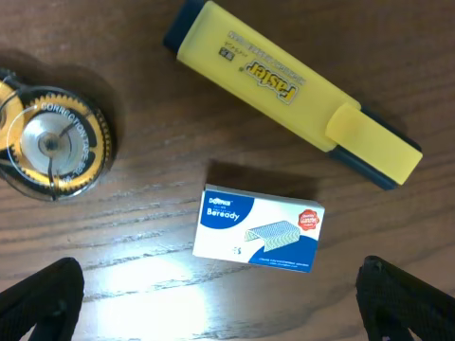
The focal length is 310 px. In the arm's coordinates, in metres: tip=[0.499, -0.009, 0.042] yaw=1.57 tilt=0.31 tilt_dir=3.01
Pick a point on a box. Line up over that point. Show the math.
Box: at (258, 228)
Where the gripper would land: (212, 241)
Offset right in the image ≈ 0.019 m
Offset up in the image ≈ 0.006 m
Image right, in the arm's axes = (cos(yaw), sin(yaw)) = (cos(1.57), sin(1.57)) = (0.001, 1.000)
Image up, in the arm's axes = (-sin(yaw), cos(yaw)) = (-1.000, 0.001)
Move = offset right × image right + offset up × image up = 0.019 × (0.001, 1.000) + 0.006 × (-1.000, 0.001) = (-0.006, 0.019) m
New position = tip + move = (0.499, -0.009) + (-0.006, 0.019) = (0.493, 0.010) m
Distance to move = √((-0.006)² + 0.019²) = 0.01992 m
Lined up before moving (within 0.02 m)? 0.01992 < 0.02, so yes
